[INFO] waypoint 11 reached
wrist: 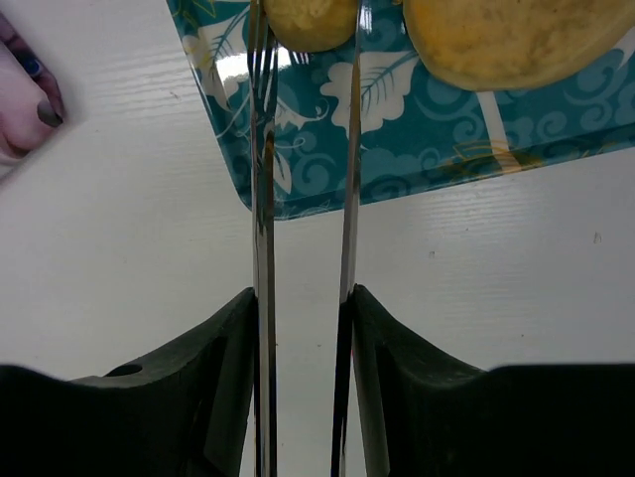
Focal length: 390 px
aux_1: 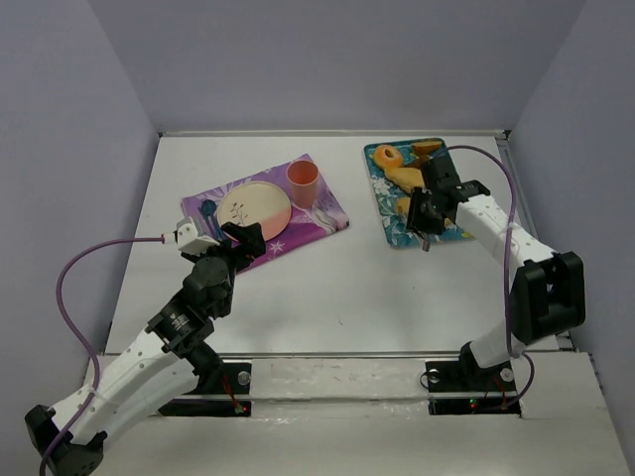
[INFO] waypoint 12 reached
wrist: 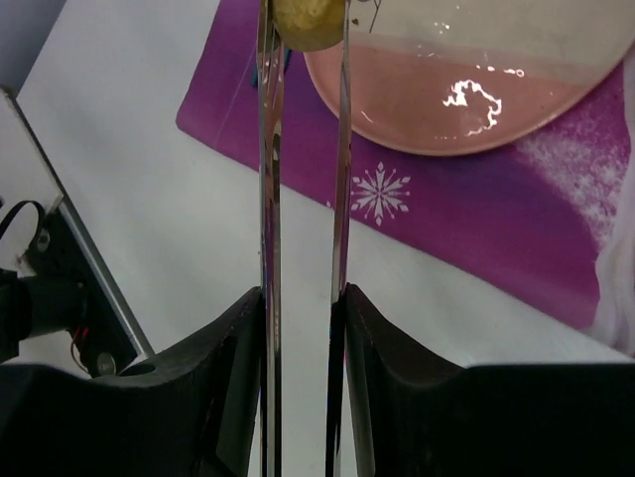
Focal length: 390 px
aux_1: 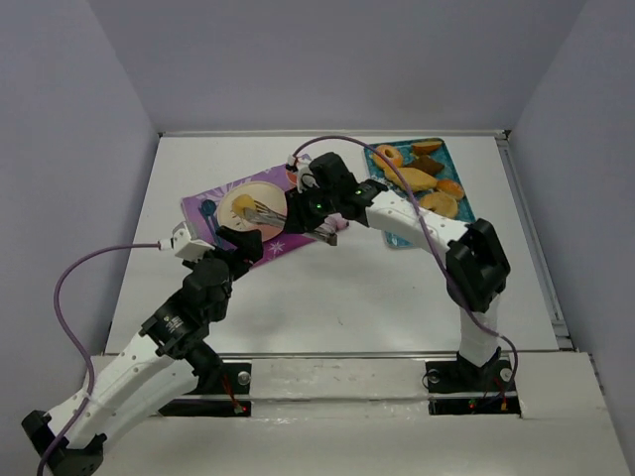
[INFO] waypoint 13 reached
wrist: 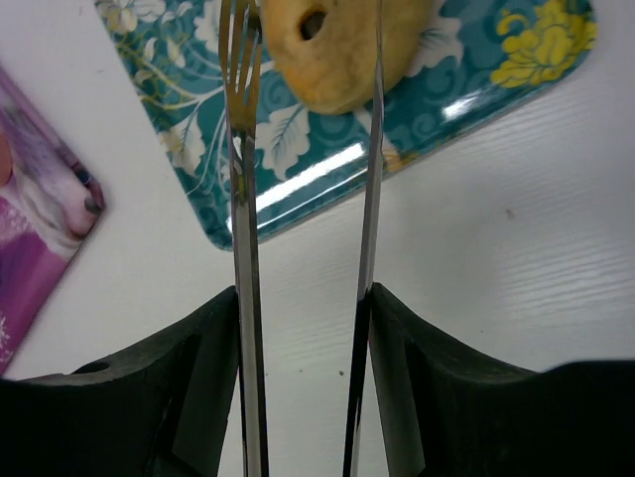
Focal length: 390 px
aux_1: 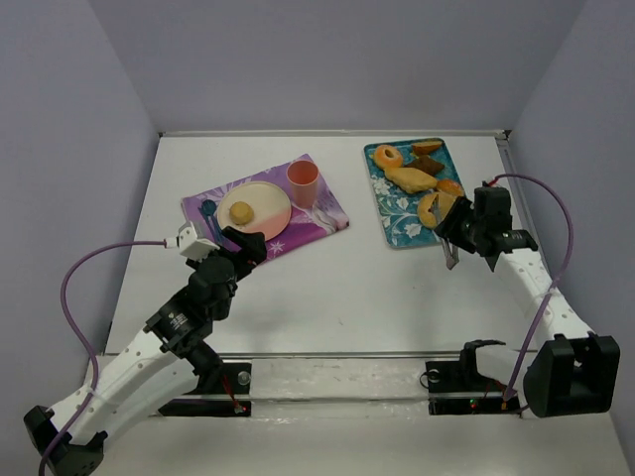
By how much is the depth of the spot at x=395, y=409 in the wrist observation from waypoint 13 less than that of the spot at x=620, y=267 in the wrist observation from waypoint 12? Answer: 11.7 cm
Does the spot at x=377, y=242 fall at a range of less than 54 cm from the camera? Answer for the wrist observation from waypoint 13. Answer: yes
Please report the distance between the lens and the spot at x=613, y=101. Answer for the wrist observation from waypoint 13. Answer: approximately 19.9 cm
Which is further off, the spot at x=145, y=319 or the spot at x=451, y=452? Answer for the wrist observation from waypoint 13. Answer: the spot at x=145, y=319
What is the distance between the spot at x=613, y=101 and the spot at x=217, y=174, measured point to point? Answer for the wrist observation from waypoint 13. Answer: approximately 24.6 cm
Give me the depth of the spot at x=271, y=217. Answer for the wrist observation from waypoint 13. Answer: approximately 28.2 cm
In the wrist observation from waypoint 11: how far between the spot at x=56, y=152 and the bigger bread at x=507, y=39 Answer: approximately 26.1 cm
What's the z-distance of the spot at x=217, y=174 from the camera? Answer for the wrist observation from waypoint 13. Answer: approximately 29.2 cm
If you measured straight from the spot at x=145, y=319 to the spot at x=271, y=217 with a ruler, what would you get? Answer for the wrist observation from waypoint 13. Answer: approximately 16.3 cm
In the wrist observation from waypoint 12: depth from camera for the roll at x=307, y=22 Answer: approximately 16.8 cm
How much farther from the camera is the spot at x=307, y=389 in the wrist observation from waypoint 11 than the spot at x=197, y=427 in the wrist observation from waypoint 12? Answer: 24.0 cm
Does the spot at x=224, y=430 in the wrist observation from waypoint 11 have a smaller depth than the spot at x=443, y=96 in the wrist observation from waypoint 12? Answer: yes
